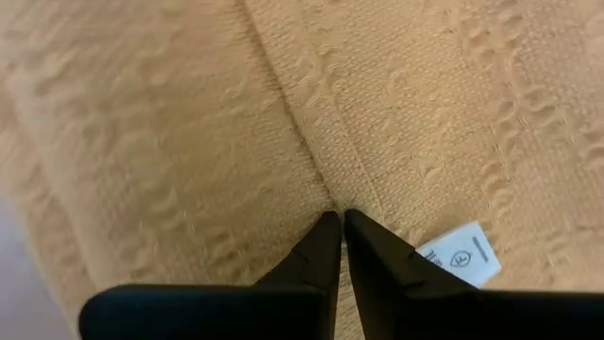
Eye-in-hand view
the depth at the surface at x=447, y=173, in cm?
11.0 centimeters, roughly.
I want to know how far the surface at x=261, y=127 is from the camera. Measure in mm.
It's 98 millimeters away.
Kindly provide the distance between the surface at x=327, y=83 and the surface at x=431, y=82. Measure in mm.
Looks like 38 millimeters.
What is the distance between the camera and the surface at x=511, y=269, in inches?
About 4.6 inches.
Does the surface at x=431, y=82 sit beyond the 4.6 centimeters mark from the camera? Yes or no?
yes
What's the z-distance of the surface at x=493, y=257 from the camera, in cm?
It's 11.7 centimeters away.
